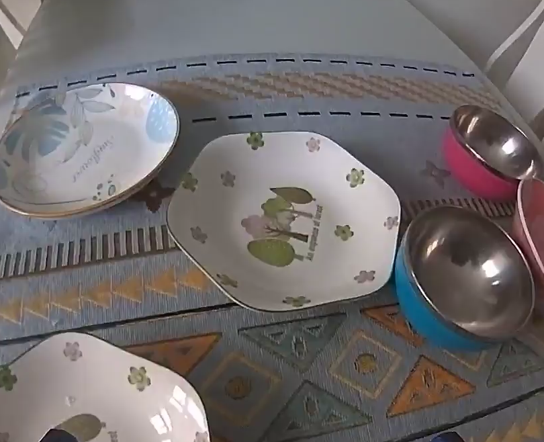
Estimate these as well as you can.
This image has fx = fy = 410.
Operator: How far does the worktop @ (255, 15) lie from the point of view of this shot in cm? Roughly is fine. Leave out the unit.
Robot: 63
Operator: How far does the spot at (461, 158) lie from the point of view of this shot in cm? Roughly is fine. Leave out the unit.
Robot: 38
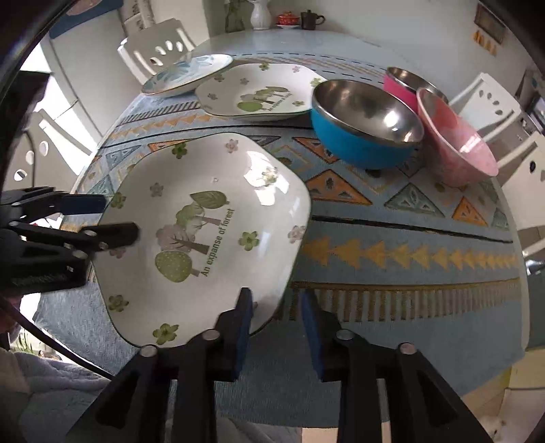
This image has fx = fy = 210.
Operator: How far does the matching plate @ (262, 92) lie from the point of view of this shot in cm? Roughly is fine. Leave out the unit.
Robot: 25
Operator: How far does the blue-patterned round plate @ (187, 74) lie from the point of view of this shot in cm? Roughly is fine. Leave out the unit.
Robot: 32
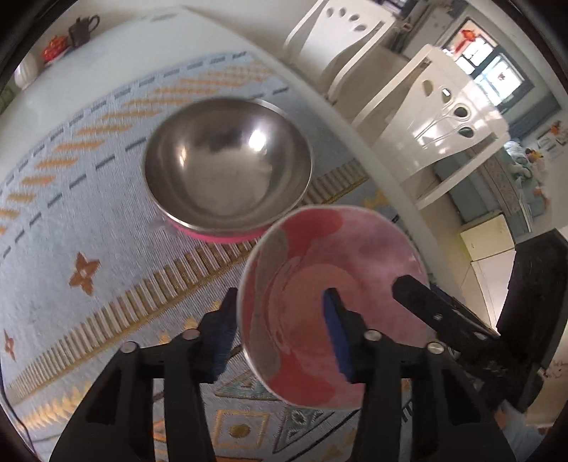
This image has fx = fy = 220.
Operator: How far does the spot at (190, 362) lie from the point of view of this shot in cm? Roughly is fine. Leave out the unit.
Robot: 6
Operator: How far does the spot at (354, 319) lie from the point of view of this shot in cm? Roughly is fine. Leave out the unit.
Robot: 9
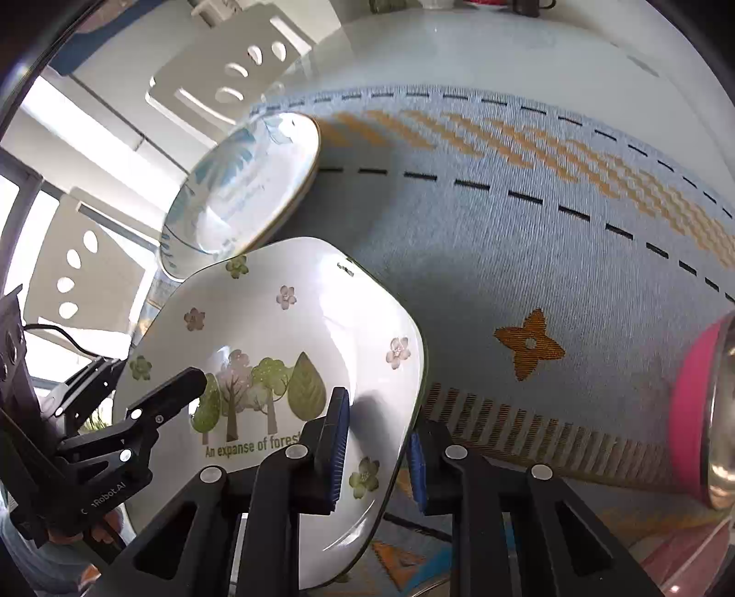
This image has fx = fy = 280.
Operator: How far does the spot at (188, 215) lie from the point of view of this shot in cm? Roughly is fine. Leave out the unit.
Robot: 25
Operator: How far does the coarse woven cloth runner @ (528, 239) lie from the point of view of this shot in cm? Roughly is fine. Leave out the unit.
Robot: 15
